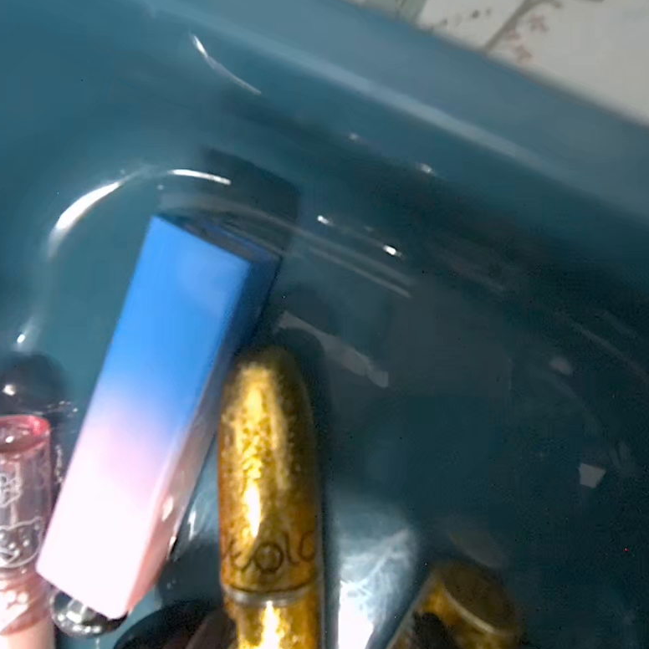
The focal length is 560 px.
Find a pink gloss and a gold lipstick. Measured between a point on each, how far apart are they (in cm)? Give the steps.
Pink gloss: pixel (6, 453), depth ≈ 11.0 cm
Gold lipstick: pixel (268, 436), depth ≈ 9.6 cm
Gap in the image plane ≈ 5.3 cm
Depth gap = 11.0 − 9.6 = 1.4 cm
Distance = √(gap in the image plane² + depth gap²) = √(5.3² + 1.4²) = 5.5 cm
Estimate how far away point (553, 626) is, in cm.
10.5
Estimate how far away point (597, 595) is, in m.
0.102
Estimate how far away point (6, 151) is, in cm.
9.1
